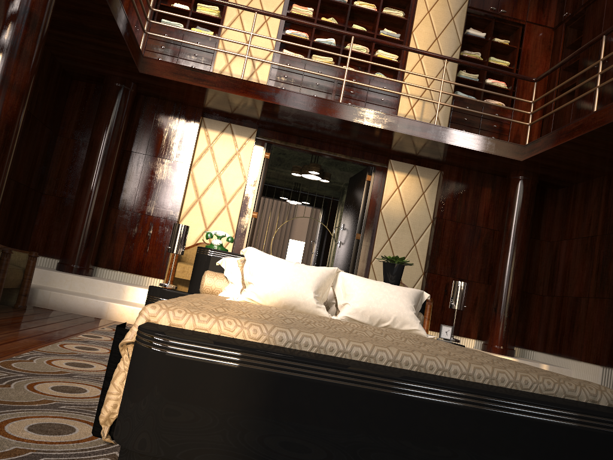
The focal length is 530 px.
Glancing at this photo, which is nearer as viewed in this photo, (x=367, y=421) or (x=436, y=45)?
(x=367, y=421)

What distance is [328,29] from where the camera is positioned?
5211 millimetres

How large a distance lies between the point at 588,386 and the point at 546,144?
378 cm

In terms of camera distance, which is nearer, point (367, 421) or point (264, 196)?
point (367, 421)

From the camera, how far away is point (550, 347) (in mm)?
5547

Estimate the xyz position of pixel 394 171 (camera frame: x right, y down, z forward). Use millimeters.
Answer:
(980, -648, 5892)

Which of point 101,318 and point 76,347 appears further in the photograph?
point 101,318

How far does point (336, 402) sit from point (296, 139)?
4899mm

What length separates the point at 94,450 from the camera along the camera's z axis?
131 centimetres

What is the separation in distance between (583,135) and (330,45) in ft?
9.74

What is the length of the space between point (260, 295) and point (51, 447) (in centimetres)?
143

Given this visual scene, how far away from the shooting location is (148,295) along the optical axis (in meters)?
3.10

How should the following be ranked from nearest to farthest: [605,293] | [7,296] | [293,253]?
[7,296]
[605,293]
[293,253]

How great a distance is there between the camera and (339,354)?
1492 millimetres

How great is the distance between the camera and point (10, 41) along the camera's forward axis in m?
2.90

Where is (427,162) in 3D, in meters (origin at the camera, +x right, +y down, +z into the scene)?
(1.35, -0.76, 5.94)

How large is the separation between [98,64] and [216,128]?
1308mm

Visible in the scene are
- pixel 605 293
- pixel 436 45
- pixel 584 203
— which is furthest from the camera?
pixel 436 45

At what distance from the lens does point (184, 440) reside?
3.89ft

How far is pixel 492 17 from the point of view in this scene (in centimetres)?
636

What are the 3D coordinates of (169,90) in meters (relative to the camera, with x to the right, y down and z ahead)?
(-1.34, -1.37, 5.22)

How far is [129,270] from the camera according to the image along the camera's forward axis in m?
5.34

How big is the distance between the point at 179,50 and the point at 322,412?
5.34 m
